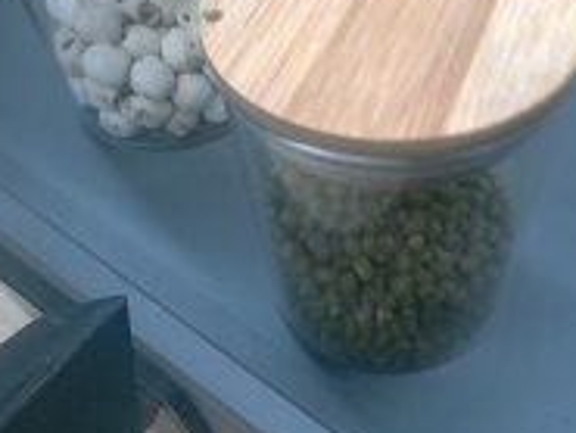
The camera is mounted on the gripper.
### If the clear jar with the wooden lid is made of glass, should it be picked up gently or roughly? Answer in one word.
Gently

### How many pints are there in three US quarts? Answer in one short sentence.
There are six US pints in three US quarts.

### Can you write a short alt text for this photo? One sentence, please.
Two clear jars of dry goods stand on a blue surface, seen from above.

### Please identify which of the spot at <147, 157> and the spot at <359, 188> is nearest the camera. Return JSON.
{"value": "spot at <359, 188>"}

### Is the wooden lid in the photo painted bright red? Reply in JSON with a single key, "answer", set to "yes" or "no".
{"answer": "no"}

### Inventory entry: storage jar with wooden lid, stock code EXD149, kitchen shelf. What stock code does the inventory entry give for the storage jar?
The stock code for the storage jar is EXD149.

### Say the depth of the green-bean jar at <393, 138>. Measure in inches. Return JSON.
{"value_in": 3.9}

